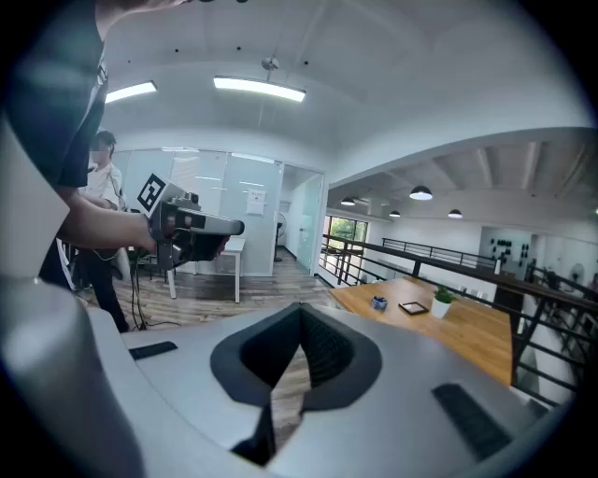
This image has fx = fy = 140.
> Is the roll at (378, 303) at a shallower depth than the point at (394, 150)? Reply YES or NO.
YES
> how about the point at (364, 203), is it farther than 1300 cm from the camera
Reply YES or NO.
NO
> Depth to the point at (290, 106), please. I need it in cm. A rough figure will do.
~242 cm
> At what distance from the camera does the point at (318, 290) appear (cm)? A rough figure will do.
~244 cm
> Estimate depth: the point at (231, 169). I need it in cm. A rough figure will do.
~234 cm
